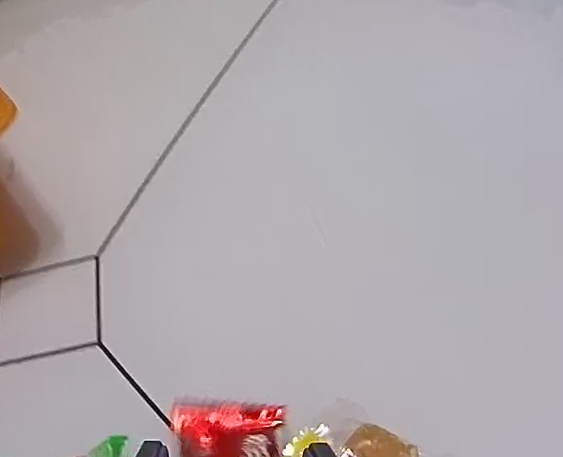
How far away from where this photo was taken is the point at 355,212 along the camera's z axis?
26.2 cm

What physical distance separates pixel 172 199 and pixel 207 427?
0.496 ft

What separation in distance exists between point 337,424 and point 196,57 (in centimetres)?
24.3

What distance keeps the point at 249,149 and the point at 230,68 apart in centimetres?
7.6

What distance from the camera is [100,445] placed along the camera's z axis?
0.605ft

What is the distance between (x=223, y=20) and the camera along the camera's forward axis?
39.7 cm

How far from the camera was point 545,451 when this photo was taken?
181 mm

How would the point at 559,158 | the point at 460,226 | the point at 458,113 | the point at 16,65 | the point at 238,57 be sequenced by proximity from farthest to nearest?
1. the point at 16,65
2. the point at 238,57
3. the point at 458,113
4. the point at 559,158
5. the point at 460,226

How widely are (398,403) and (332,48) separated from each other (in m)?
0.224

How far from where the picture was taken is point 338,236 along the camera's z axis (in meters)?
0.254

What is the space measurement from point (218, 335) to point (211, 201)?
0.071 m

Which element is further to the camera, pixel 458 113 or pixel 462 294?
pixel 458 113

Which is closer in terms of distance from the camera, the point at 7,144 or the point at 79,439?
the point at 79,439

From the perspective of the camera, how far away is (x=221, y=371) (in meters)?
0.214

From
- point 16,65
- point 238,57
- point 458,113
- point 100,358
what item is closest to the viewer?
point 100,358

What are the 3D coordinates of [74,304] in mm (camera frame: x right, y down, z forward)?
(-81, 29, 243)

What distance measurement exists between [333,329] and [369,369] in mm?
20

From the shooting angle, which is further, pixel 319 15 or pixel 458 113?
pixel 319 15

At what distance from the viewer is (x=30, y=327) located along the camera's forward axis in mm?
236

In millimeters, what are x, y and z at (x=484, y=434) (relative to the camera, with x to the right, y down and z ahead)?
(65, 63, 188)

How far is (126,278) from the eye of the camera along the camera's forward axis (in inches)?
9.80

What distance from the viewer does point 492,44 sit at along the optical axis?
34.8 centimetres

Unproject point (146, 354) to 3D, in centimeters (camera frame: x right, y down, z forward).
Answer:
(-4.8, 4.4, 22.2)
